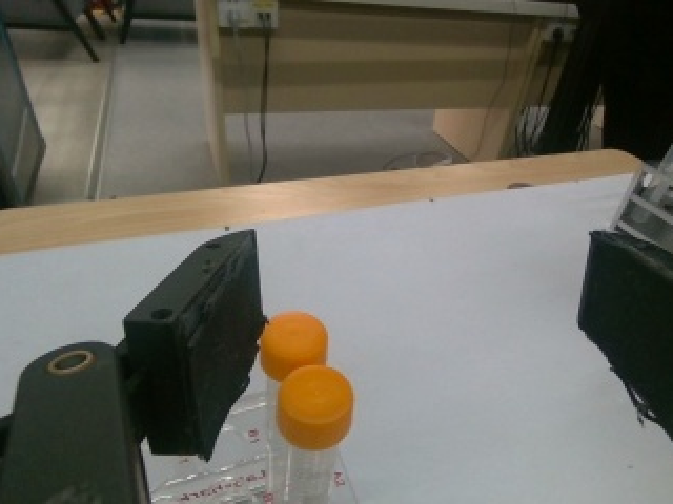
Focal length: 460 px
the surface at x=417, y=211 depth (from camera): 43.7 centimeters
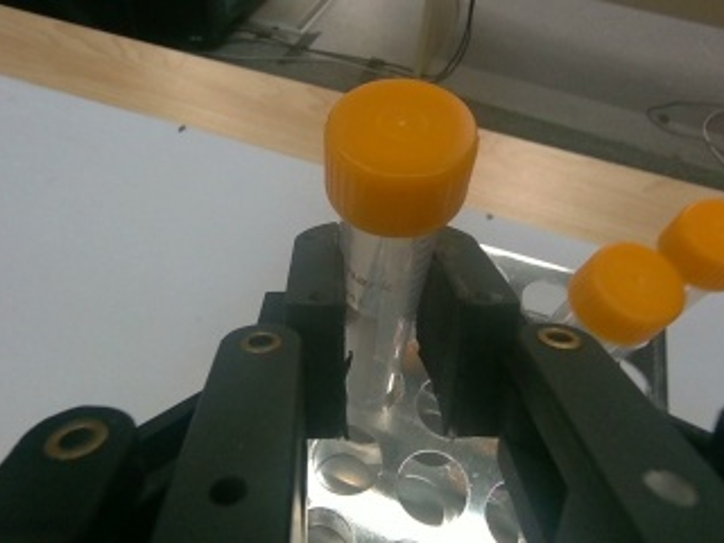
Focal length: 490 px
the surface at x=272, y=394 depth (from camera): 6.3 centimeters
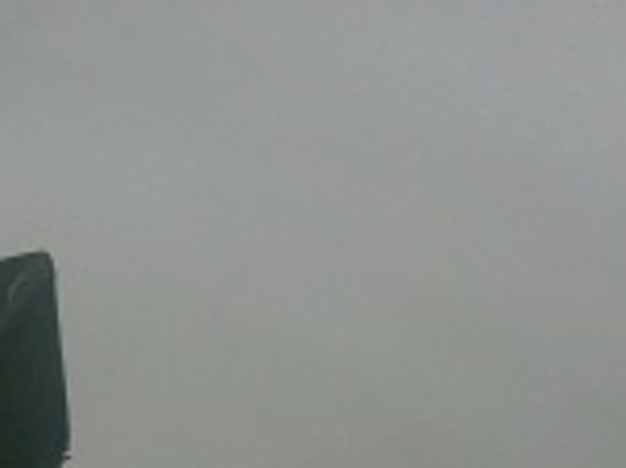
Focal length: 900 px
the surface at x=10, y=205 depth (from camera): 31.6 centimeters
